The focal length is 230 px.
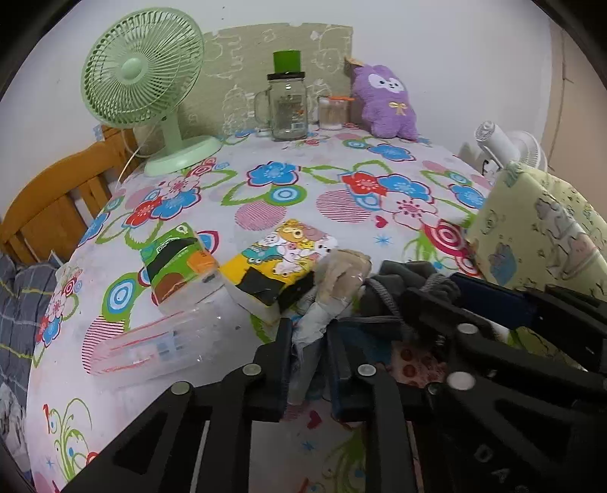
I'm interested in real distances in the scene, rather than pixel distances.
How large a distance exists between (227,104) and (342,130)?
276mm

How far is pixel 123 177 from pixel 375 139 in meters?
0.601

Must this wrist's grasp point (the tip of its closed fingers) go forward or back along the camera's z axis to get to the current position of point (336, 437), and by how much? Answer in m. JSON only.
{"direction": "back", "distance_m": 0.034}

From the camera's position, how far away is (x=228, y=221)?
0.738 feet

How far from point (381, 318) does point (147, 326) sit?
0.144 m

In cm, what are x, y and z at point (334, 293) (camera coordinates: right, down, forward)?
(1.4, 1.5, 11.7)

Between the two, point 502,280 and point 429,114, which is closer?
point 502,280

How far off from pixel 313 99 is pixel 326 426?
60.6 centimetres

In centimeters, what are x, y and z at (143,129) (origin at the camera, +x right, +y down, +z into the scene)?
(-39.7, -33.1, 39.5)

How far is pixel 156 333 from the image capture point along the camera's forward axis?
0.392 ft

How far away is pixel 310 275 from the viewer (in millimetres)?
149

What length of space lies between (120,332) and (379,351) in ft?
0.629

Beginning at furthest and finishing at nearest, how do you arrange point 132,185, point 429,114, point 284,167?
point 429,114 > point 132,185 > point 284,167

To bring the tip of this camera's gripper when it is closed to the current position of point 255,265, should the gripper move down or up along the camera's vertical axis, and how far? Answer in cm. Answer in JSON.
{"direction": "up", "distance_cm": 3.4}

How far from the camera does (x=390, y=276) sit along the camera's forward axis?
0.129m

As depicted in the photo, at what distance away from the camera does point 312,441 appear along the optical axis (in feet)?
0.313

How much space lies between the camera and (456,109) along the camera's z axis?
0.508m

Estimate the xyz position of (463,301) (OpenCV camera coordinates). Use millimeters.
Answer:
(87, 20, 107)

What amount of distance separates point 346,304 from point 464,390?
74 mm

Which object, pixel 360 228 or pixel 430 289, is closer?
pixel 430 289

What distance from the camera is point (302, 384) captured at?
0.106 metres

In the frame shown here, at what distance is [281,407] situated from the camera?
65 mm

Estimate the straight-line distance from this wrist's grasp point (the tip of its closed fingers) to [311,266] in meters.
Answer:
0.038

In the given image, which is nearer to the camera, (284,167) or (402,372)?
(402,372)

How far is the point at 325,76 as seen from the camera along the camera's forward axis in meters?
0.422

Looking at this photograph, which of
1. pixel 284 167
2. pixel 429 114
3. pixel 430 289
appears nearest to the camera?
pixel 430 289

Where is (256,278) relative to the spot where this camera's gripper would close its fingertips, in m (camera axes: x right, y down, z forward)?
(-0.030, -0.026, 0.011)
